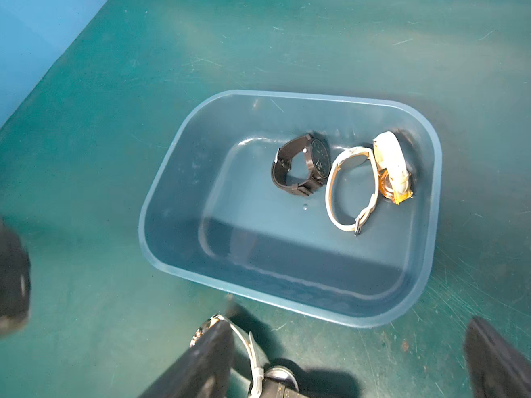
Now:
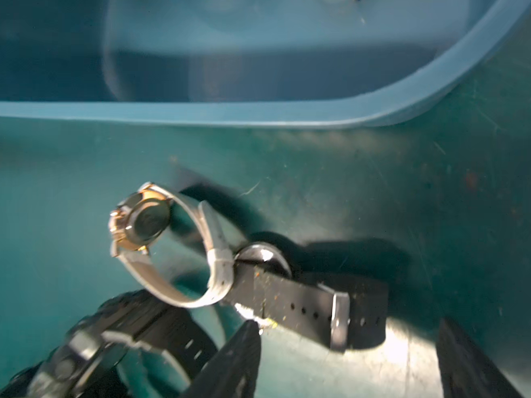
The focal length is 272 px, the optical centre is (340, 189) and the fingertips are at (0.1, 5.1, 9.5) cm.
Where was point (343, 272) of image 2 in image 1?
[330, 393]
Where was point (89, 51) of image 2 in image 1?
[196, 219]
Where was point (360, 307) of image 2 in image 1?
out of view
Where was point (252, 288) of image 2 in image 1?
out of view
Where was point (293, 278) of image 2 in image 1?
[301, 393]
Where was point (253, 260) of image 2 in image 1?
[275, 378]
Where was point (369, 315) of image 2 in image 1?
out of view
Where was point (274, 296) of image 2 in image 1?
out of view
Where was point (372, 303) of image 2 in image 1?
out of view
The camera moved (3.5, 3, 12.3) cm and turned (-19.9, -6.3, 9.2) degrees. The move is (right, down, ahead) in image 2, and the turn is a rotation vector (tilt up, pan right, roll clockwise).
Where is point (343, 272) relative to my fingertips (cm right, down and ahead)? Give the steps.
Match in image 1: (330, 393)
Lens distortion: small
With the camera's turn undone = (330, 393) rotated by (19.9, 6.3, -9.2) degrees = (380, 270)
Shift in x = 380 − 343 = 37 px
Pixels from centre = 380 − 340 = 40 px
Depth = (focal length × move right − pixels from centre × move ahead) / shift = (272 × 3.5 − 40 × 12.3) / 37 = (952 − 492) / 37 = 460 / 37 = 12.4 cm
Right of the camera ≈ 0.1 cm
Down from the camera ≈ 3.5 cm
Offset = (right, down, depth) − fingertips = (0.1, 3.5, 12.4) − (0.1, 5.1, 9.5) = (0.0, -1.6, 2.9) cm
Between the fingers? no
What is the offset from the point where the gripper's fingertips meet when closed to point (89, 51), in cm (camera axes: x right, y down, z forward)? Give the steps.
Match in image 1: (196, 219)
Lens distortion: small
With the camera's turn undone = (196, 219) rotated by (19.9, 6.3, -9.2) degrees = (230, 144)
Shift in x = 230 − 89 = 141 px
Pixels from centre = 230 − 340 = -110 px
Depth = (focal length × move right − pixels from centre × move ahead) / shift = (272 × 3.5 − (-110) × 12.3) / 141 = (952 − (-1353)) / 141 = 2305 / 141 = 16.3 cm
Right of the camera ≈ -15.1 cm
Down from the camera ≈ -7.7 cm
Offset = (right, down, depth) − fingertips = (-15.1, -7.7, 16.3) − (0.1, 5.1, 9.5) = (-15.2, -12.8, 6.8) cm
Between the fingers? no
